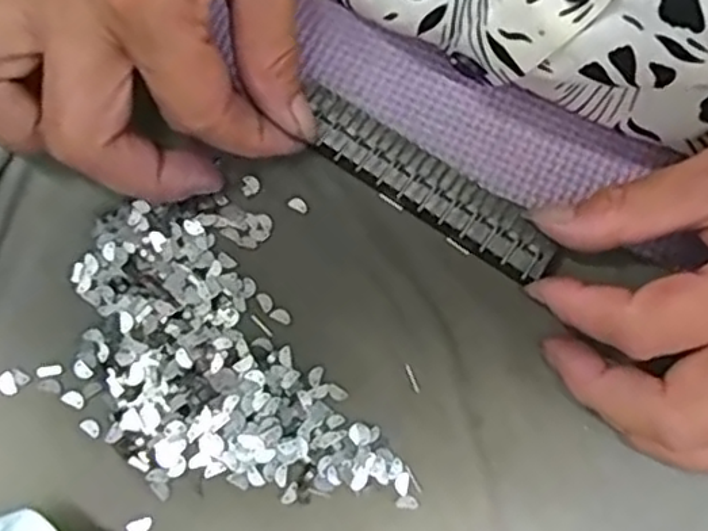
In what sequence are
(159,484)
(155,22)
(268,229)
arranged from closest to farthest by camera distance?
1. (155,22)
2. (159,484)
3. (268,229)

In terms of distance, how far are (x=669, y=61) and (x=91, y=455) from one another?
7.66 inches

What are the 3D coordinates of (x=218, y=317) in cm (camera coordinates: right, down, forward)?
(-4.2, 1.6, 24.5)

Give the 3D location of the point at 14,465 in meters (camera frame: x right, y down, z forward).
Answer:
(-0.097, 0.057, 0.229)

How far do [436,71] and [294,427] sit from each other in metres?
0.14

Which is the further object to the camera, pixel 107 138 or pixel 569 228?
pixel 569 228

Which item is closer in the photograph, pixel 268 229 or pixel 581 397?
pixel 581 397

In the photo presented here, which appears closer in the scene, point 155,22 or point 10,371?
point 155,22

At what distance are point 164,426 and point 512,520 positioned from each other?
10.6cm

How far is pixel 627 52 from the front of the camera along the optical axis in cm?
20.9

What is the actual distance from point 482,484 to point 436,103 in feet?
0.43

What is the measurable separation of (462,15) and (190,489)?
0.16m

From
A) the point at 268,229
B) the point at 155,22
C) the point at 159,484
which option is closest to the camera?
the point at 155,22

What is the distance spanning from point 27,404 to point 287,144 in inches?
4.29

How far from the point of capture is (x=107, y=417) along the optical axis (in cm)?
23.3

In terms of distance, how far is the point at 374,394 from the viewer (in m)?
0.24

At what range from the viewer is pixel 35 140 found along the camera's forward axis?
0.22m

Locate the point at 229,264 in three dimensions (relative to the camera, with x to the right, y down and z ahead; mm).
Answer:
(-39, 0, 251)

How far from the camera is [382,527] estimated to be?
0.23 metres

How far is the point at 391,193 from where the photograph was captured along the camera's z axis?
255 mm

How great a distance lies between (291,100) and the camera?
244mm

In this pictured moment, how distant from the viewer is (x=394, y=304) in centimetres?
25.0

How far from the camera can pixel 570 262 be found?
259 mm
